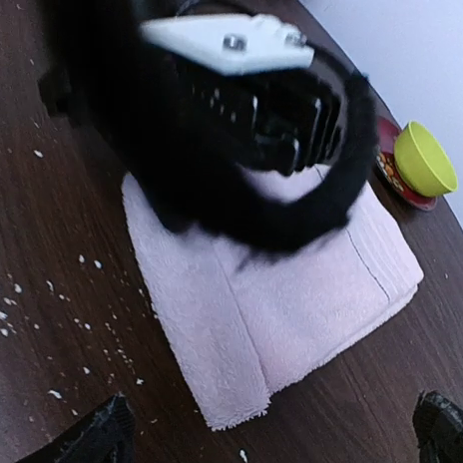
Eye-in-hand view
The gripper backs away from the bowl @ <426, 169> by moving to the left.
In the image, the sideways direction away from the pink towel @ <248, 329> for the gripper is right.
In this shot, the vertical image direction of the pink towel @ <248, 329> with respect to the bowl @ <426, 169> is down.
